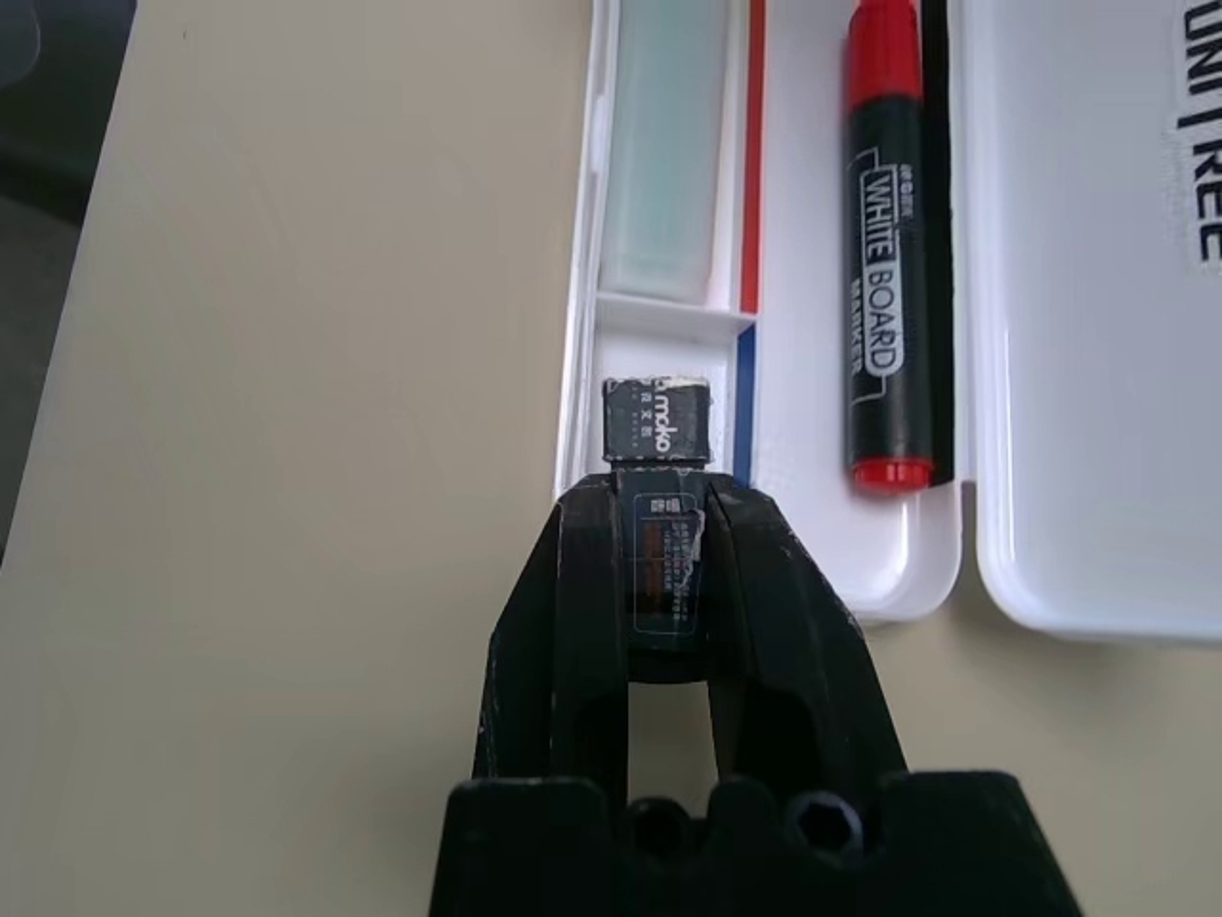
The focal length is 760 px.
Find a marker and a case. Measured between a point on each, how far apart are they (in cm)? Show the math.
Marker: at (888, 323), depth ≈ 16.6 cm
Case: at (1083, 100), depth ≈ 16.1 cm
Offset across the image ≈ 6.3 cm
Depth offset = 16.6 - 16.1 = 0.5 cm
Distance = sqrt(offset across the image^2 + depth offset^2) = sqrt(6.3^2 + 0.5^2) = 6.3 cm
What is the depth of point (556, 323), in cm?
16.4
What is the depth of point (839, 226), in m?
0.180
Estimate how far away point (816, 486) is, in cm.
16.7
